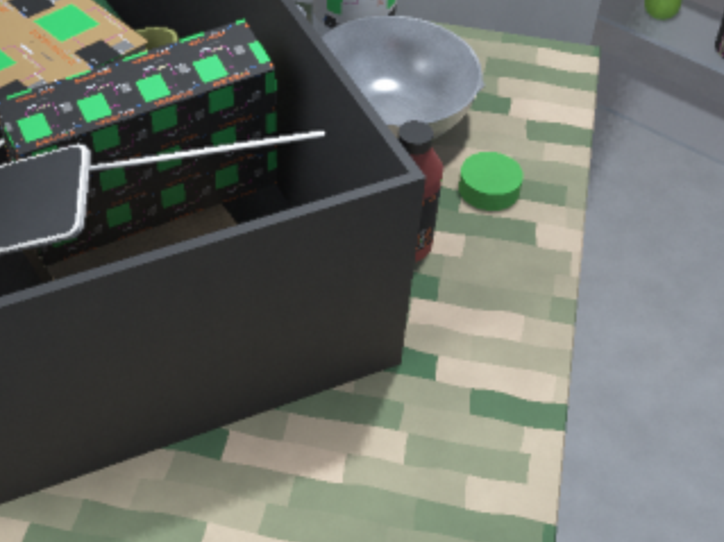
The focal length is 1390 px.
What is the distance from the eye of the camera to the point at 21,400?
3.265 feet

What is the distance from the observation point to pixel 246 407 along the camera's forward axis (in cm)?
113.1

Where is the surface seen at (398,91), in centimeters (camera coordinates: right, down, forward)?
(3.7, -18.5, 143.0)

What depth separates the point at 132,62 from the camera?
1130 mm

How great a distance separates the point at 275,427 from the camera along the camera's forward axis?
3.733ft

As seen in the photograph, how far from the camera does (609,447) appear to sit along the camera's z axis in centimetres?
216.0

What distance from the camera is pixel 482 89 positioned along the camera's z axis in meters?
1.448

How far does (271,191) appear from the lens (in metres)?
1.321

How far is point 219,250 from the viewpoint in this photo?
0.981 metres

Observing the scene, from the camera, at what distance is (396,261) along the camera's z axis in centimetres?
108.7
